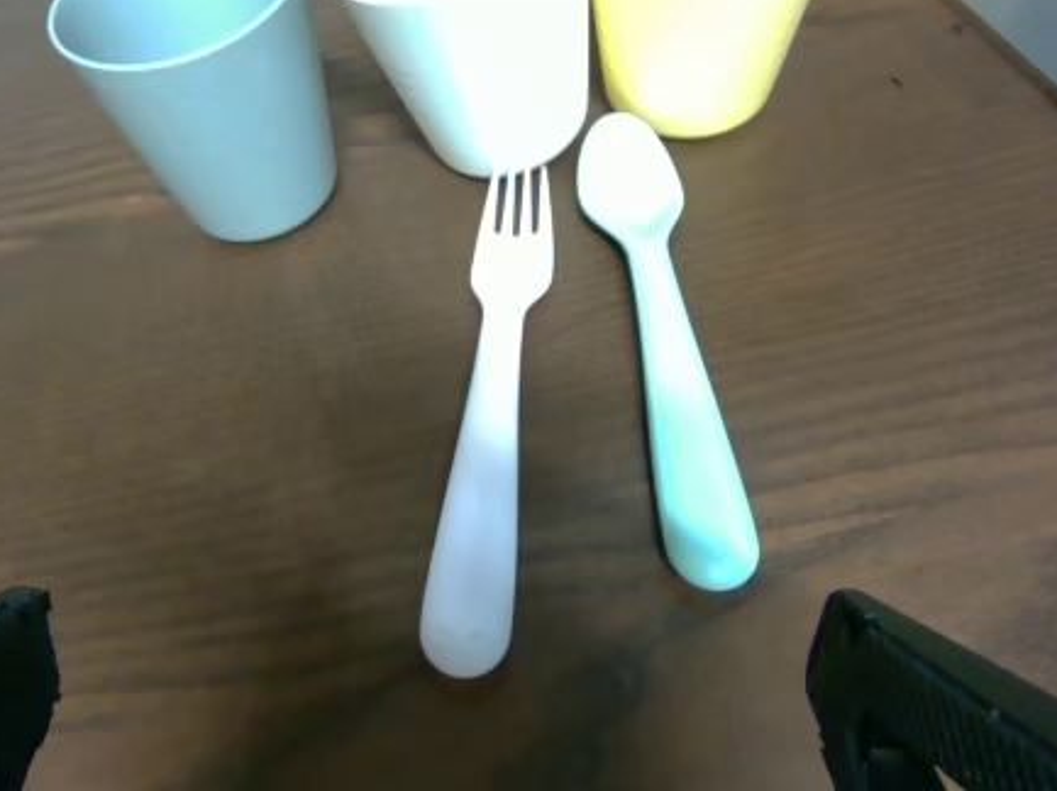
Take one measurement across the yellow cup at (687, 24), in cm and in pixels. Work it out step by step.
Physical size ≈ 6.0 cm
Opposite edges: (596, 24), (797, 24)
Size in pixels = 797 - 596 = 201 px
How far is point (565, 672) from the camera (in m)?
0.185
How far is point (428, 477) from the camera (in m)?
0.220
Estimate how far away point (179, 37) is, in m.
0.271
